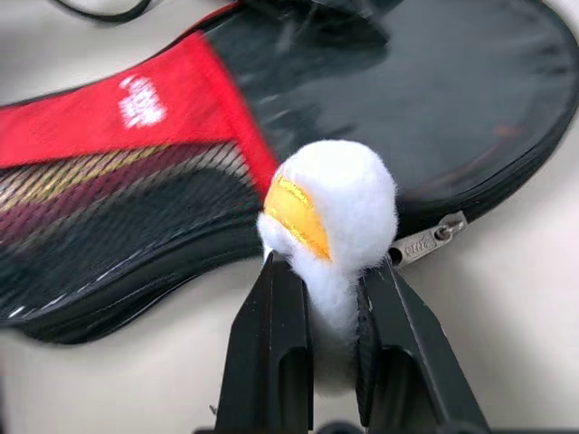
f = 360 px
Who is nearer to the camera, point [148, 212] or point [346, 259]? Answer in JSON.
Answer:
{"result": "point [346, 259]"}
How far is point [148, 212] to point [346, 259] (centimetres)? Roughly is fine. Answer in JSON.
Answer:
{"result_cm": 8}
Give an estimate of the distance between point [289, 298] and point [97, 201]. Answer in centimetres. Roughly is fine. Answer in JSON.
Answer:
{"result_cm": 10}
